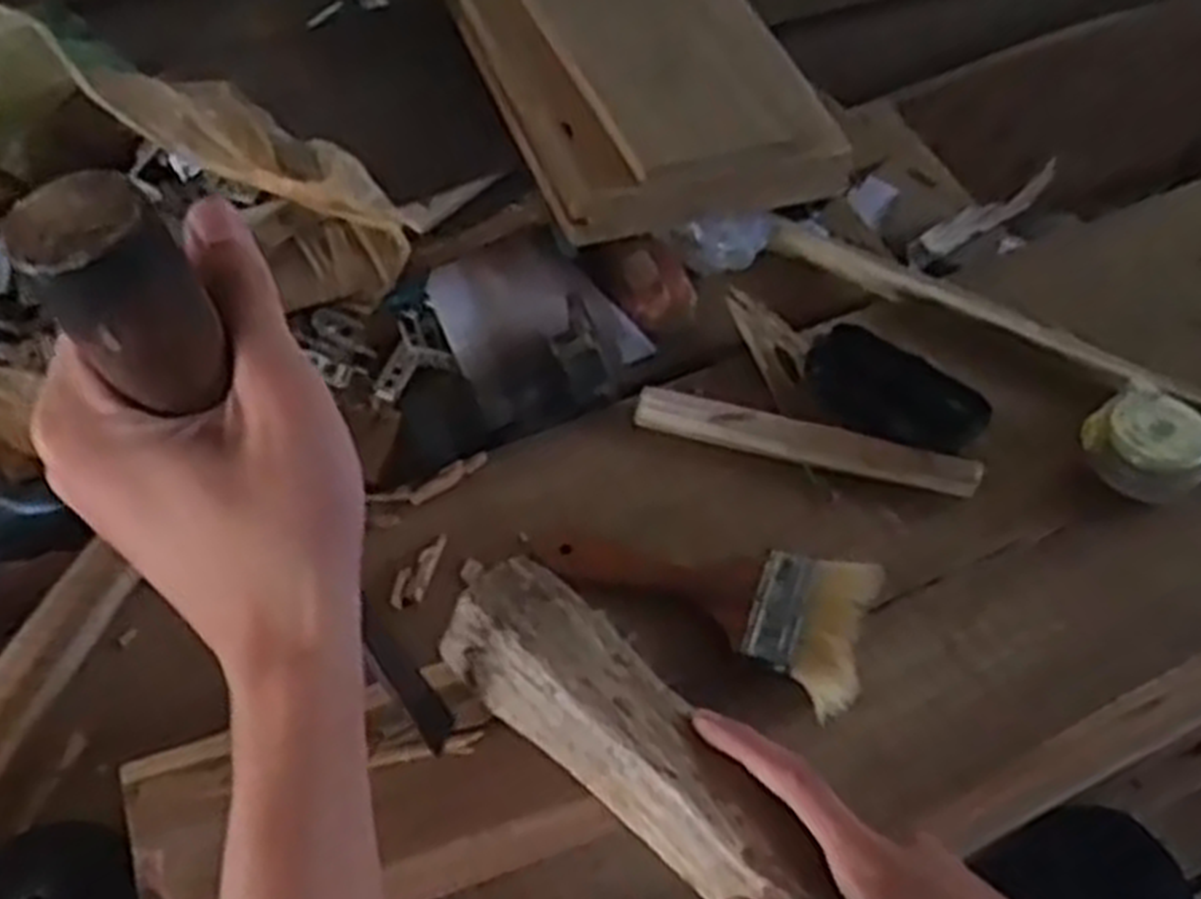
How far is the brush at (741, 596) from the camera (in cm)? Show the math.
Opposite edges: (525, 541), (882, 589)
True span across the view ≈ 19.2 cm
Span in pixels = sqrt((882 - 525)^2 + (589 - 541)^2) = 360 px
Focal length ≈ 1170 px
Depth = focal length * true span / span in pixels = 1170 * 19.2 / 360 = 62.4 cm
